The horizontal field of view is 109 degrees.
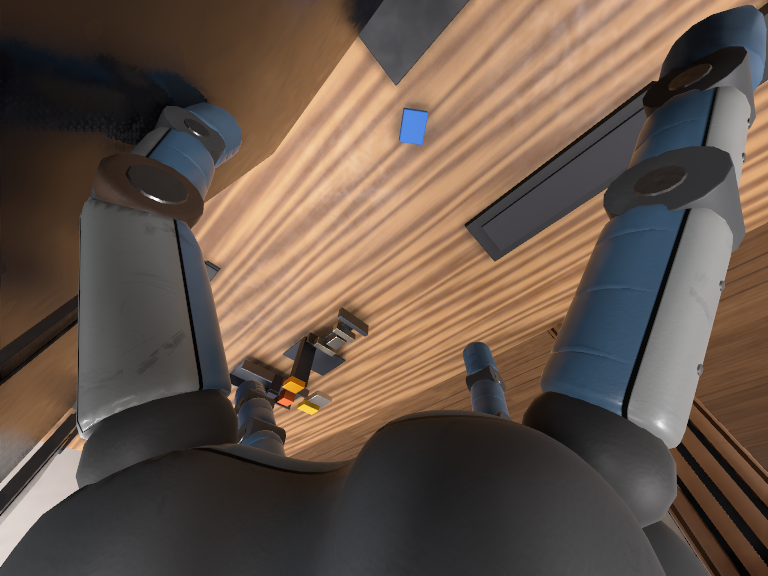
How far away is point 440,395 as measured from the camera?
2629mm

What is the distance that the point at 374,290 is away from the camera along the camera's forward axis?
86.8cm

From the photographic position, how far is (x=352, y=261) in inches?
31.51

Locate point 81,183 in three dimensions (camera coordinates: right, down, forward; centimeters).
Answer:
(-9.4, -3.2, 8.5)

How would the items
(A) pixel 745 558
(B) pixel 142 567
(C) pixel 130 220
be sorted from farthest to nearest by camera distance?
(A) pixel 745 558 → (C) pixel 130 220 → (B) pixel 142 567

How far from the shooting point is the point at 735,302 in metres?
1.888

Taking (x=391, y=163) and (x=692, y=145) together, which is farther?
(x=391, y=163)

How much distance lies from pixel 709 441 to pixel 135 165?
98.3 cm

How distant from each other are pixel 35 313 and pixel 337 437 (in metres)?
3.557

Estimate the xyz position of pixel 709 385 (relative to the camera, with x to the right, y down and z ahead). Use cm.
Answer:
(300.4, 90.0, 251.5)

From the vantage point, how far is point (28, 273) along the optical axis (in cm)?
9.4

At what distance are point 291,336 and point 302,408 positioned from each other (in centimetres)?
25.4

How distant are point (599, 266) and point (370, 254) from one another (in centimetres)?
73.5

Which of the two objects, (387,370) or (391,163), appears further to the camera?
(387,370)

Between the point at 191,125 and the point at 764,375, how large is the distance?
4234 mm

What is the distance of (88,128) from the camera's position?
0.236 ft

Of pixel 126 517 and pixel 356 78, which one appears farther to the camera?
pixel 356 78

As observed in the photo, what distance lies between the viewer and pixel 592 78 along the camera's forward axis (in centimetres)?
53.6

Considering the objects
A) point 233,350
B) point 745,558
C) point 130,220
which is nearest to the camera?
point 130,220

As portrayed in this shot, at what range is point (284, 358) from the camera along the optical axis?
108.2cm

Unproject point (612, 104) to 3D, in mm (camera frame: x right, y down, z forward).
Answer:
(472, -379, 562)

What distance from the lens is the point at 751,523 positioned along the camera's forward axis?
488 mm

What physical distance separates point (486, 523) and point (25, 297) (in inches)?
6.48
